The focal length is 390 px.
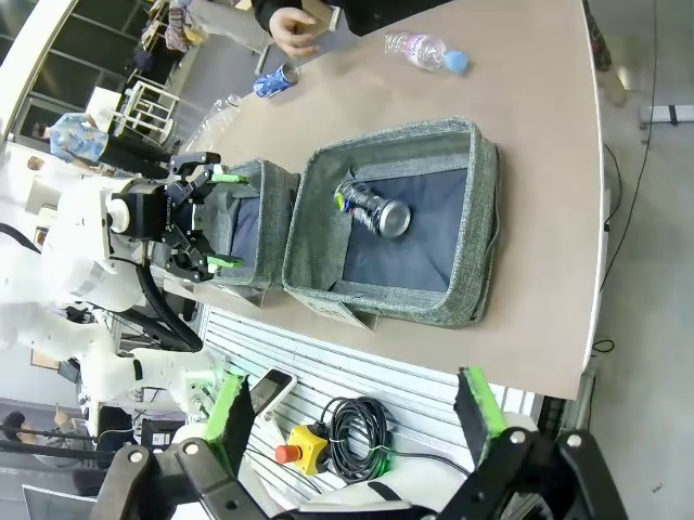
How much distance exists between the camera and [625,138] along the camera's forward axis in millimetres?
1074

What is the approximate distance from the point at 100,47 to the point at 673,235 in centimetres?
720.7

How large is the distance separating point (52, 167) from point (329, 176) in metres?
5.155

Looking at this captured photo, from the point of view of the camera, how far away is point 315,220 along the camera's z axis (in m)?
0.610

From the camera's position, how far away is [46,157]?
389.8cm

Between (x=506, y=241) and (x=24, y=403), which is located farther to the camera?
(x=24, y=403)

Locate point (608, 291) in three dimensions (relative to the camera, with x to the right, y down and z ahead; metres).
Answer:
(0.831, 0.077, 1.058)

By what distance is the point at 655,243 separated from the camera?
966 mm

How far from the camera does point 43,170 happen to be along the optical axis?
152.35 inches

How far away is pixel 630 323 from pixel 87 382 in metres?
1.590

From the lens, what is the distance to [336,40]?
7.794 feet

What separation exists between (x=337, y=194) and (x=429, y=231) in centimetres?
17.1

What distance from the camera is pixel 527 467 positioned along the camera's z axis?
91 mm

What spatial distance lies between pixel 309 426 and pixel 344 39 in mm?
2422

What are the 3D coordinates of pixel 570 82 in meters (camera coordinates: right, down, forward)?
(0.276, -0.229, 0.393)

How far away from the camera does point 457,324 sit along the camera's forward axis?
452 millimetres

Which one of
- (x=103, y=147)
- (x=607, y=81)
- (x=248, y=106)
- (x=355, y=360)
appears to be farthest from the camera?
(x=103, y=147)

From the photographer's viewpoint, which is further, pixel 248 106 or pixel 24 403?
pixel 24 403

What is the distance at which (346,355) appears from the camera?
0.759 metres

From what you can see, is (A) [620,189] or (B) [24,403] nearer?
(A) [620,189]

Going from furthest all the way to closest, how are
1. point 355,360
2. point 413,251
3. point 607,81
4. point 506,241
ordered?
1. point 607,81
2. point 355,360
3. point 413,251
4. point 506,241

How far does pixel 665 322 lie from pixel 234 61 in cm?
419.0

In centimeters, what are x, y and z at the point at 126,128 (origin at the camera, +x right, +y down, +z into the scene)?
(-299.7, -188.4, 448.3)
